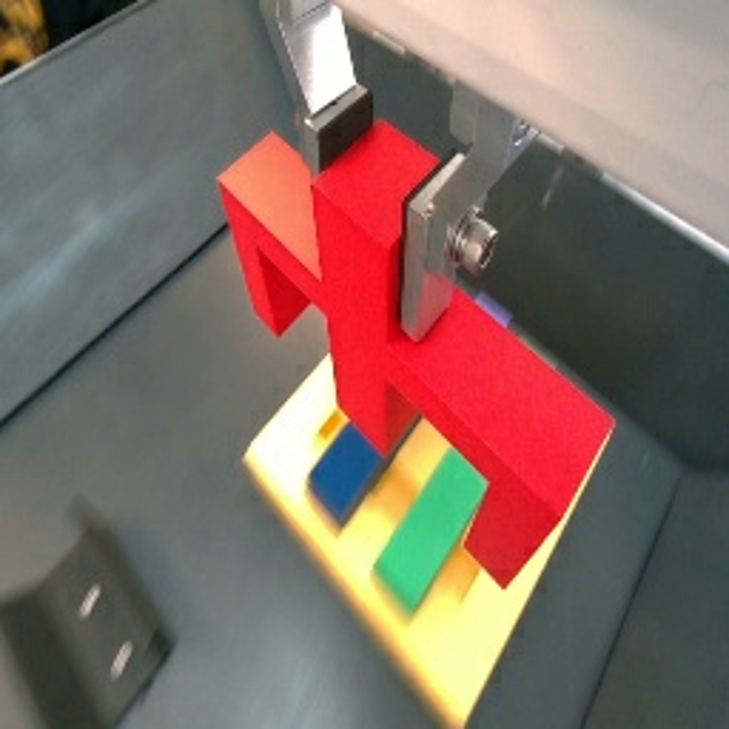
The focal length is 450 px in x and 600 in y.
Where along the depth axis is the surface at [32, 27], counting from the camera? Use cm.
about 63.6 centimeters
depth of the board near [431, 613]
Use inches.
about 13.0 inches
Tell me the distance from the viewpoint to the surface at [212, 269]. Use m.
about 0.544 meters
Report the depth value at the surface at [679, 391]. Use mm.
about 396 millimeters
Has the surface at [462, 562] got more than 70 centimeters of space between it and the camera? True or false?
false
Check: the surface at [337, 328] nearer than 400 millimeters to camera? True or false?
true
